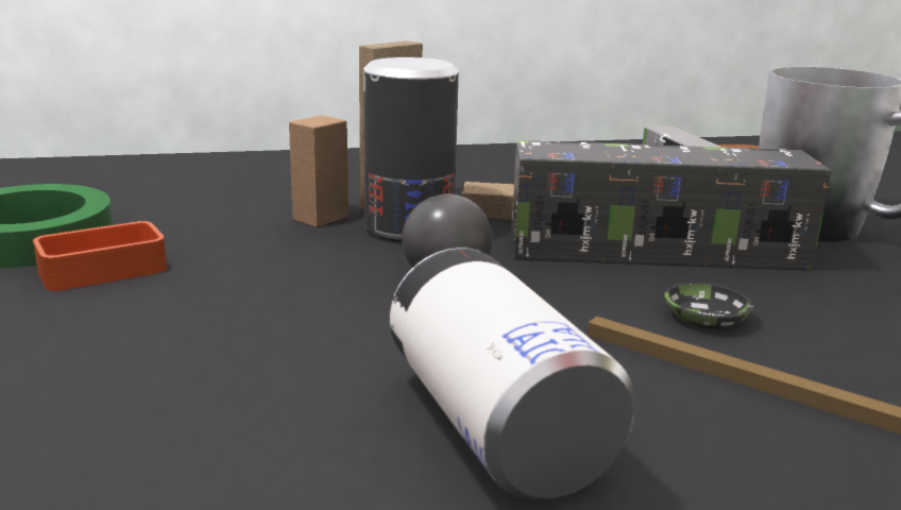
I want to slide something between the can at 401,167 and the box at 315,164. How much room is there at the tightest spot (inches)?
0.8 in

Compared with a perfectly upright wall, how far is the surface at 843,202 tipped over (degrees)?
7 deg

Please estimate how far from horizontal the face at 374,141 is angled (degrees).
90 deg

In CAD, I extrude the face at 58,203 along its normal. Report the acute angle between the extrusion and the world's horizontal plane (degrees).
0 deg

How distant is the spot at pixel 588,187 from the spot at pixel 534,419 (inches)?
10.9 in

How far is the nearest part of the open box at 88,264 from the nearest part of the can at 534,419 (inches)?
7.9 in

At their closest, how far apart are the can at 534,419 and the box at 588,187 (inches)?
5.6 in

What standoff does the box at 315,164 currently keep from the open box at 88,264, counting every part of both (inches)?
4.4 in

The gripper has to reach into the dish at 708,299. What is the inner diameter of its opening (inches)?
1.8 in

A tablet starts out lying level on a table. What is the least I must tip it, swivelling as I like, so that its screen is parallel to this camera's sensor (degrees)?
69 deg

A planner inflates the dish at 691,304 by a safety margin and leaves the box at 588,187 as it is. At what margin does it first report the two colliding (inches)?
2.3 in

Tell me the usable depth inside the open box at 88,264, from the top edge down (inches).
0.7 in

